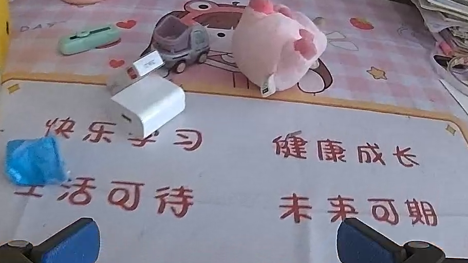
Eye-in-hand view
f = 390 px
> In a mirror-image copy of this photo, is the blue crumpled wrapper to the left or right of the grey toy car?
Right
> If the arm was aimed at the blue crumpled wrapper but stopped at the pink plush, on which side of its target did it miss, left or right?
Right
> If the green cutter and the pink plush traded places, would the pink plush then be on the left or right of the green cutter in the photo?
Left
> To touch the green cutter, would the camera have to travel farther than the blue crumpled wrapper is from it?
Yes
> With pixel rows counted downward from the top edge, which has the smaller row number, the blue crumpled wrapper or the grey toy car?
The grey toy car
> Suppose the grey toy car and the green cutter switched positions. On which side of the green cutter would the grey toy car then be, right or left?
Left
